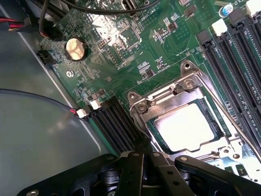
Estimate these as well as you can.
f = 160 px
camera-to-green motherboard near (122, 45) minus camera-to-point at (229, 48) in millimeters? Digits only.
29
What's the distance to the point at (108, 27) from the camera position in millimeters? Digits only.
141
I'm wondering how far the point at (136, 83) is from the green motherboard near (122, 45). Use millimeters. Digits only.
36
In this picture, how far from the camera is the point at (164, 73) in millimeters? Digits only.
140
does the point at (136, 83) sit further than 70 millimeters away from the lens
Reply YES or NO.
YES
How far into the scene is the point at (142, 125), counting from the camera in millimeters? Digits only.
161
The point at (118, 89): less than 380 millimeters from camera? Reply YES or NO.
YES
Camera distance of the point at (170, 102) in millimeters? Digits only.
140
